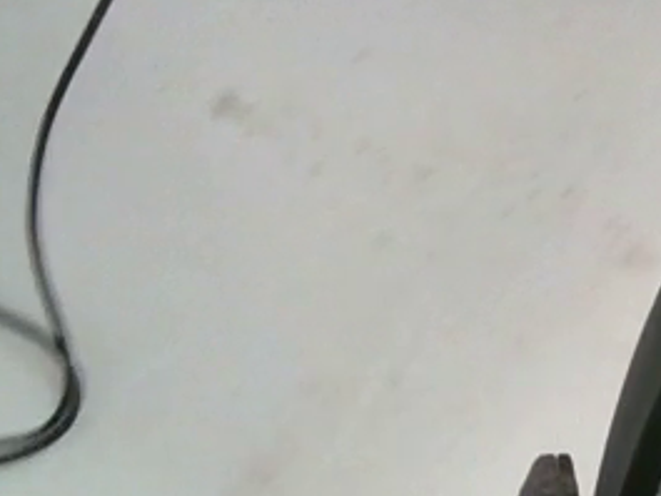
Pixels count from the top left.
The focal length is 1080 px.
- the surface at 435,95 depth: 44.8 centimeters
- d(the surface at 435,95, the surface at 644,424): 36.3 centimeters
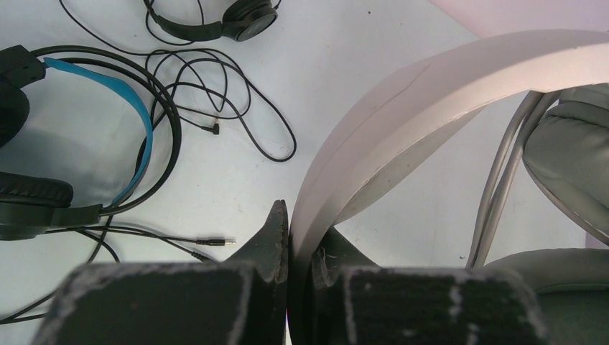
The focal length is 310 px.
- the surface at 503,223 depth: 59.1 centimeters
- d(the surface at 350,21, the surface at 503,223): 47.2 centimeters
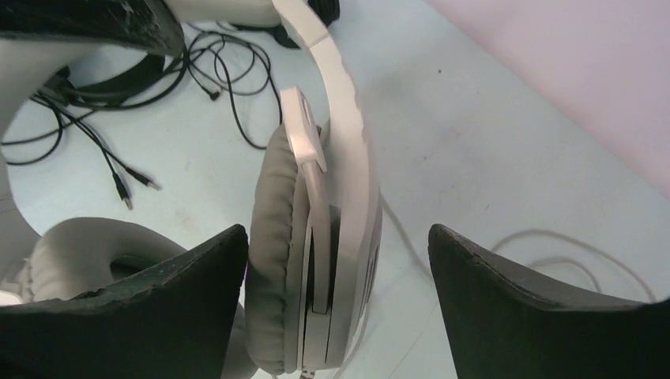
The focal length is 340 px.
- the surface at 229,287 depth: 12.4 centimeters
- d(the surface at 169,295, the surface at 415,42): 57.0 centimeters
